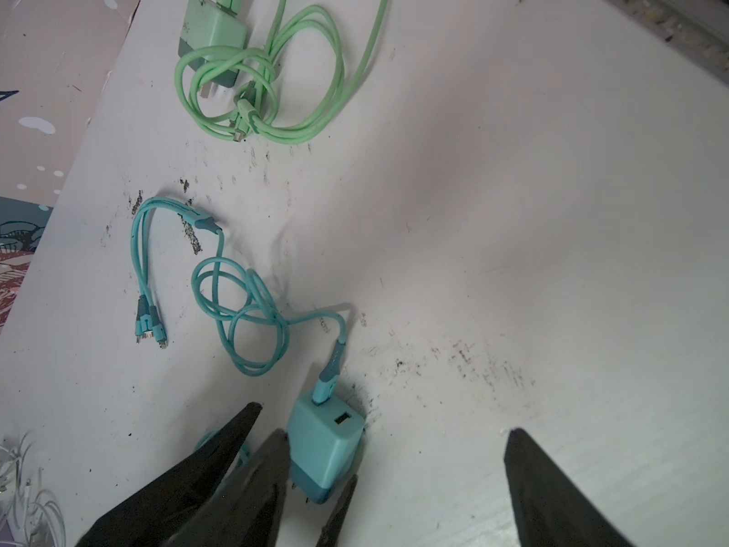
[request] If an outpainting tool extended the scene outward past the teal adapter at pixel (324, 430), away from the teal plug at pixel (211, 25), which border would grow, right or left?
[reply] right
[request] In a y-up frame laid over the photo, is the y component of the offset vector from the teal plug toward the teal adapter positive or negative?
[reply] negative
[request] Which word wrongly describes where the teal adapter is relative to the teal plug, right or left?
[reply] left
